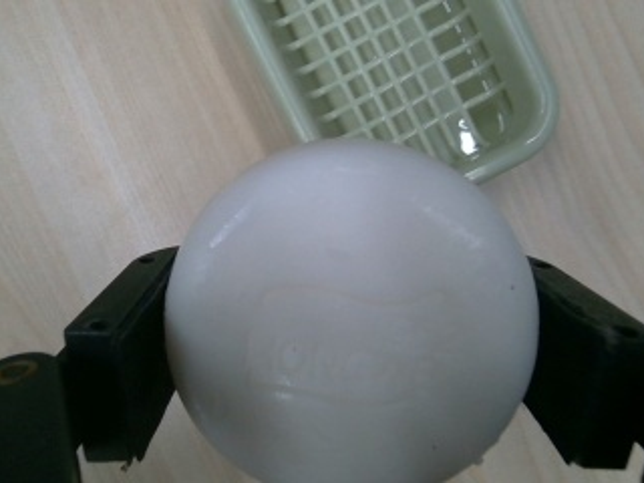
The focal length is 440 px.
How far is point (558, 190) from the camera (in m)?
0.179
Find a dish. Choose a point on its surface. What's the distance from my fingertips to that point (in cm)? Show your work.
Where the fingertips would meet: pixel (327, 266), depth ≈ 11.2 cm
Dish: pixel (401, 69), depth ≈ 16.3 cm
Forward = object depth - fingertip depth = 16.3 - 11.2 = 5.1 cm
Right of the fingertips ≈ 3.2 cm
Down from the fingertips ≈ -7.1 cm
Distance = √(forward² + right² + down²) = √(5.1² + 3.2² + (-7.1)²) = 9.3 cm
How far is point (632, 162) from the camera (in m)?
0.178
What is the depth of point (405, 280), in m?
0.066
